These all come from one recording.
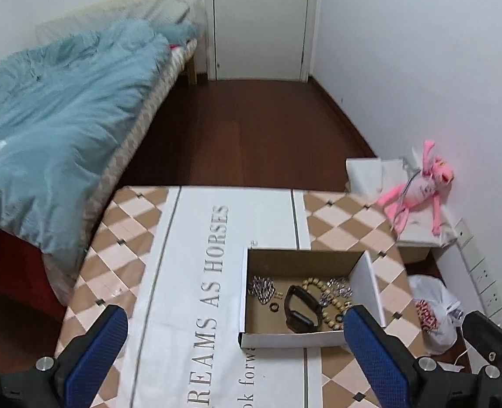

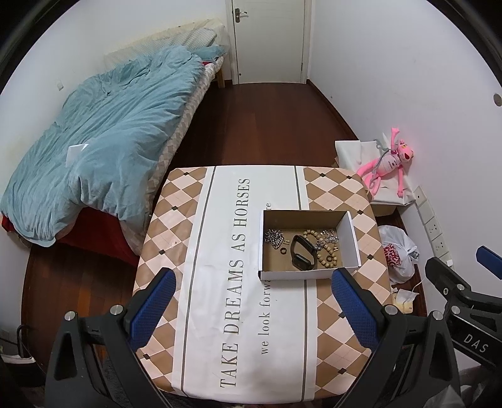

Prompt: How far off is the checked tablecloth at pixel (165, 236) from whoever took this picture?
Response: 41.7 cm

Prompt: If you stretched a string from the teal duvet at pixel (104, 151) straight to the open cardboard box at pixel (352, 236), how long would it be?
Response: 62.6 cm

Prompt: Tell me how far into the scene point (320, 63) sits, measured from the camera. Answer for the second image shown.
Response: 148.0 cm

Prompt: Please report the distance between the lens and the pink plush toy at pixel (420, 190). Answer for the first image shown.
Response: 83.9 cm

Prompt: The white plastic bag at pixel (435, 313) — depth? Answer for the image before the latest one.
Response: 60.9 cm

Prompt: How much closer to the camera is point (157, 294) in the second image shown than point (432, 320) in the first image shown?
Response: 51.5 cm

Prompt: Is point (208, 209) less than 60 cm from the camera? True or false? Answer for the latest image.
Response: true

